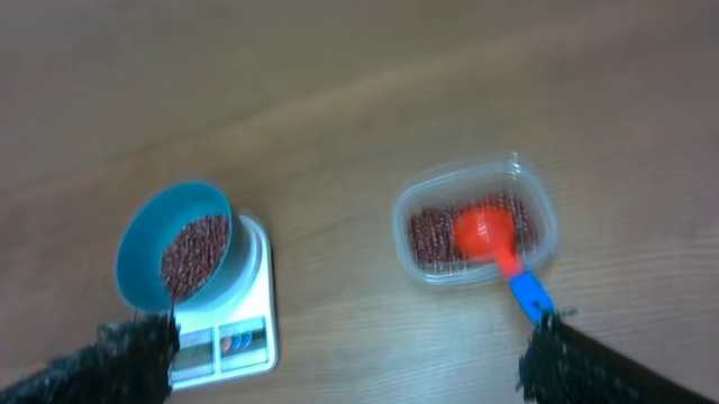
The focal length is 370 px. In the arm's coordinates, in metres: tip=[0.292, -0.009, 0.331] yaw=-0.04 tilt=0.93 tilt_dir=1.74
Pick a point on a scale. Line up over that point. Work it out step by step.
Scale: pixel (228, 329)
Going straight down, the gripper lands at: (442, 373)
Offset right in the image ≈ -0.256 m
Offset up in the image ≈ 0.050 m
Image right, in the arm's axes = (cos(yaw), sin(yaw)) = (cos(-0.04), sin(-0.04)) = (0.999, -0.040)
Image up, in the arm's axes = (-sin(yaw), cos(yaw)) = (0.040, 0.999)
Move = offset right × image right + offset up × image up = -0.256 × (0.999, -0.040) + 0.050 × (0.040, 0.999) = (-0.254, 0.060) m
Target = tip + move = (0.292, -0.009) + (-0.254, 0.060) = (0.038, 0.051) m
Distance to move = √((-0.254)² + 0.060²) = 0.261 m
Already lined up (within 0.02 m)? 0.261 ≥ 0.02, so no
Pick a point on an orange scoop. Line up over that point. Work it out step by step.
Orange scoop: pixel (483, 229)
Going straight down, the gripper lands at: (442, 373)
Offset right in the image ≈ 0.060 m
Offset up in the image ≈ 0.136 m
Image right, in the arm's axes = (cos(yaw), sin(yaw)) = (cos(-0.04), sin(-0.04)) = (0.999, -0.040)
Image up, in the arm's axes = (-sin(yaw), cos(yaw)) = (0.040, 0.999)
Move = offset right × image right + offset up × image up = 0.060 × (0.999, -0.040) + 0.136 × (0.040, 0.999) = (0.065, 0.133) m
Target = tip + move = (0.292, -0.009) + (0.065, 0.133) = (0.357, 0.124) m
Distance to move = √(0.065² + 0.133²) = 0.148 m
Already lined up (within 0.02 m)? 0.148 ≥ 0.02, so no
